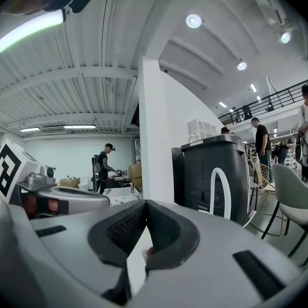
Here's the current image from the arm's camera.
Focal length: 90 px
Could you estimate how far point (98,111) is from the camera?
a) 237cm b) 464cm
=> a)
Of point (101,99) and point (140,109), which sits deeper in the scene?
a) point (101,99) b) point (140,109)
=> a)
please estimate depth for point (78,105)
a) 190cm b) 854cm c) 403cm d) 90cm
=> a)
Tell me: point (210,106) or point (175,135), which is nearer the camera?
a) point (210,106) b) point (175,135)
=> b)
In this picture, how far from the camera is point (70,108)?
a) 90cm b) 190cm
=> b)
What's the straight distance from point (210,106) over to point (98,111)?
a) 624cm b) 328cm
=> a)
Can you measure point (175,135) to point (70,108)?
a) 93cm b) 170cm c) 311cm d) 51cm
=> c)
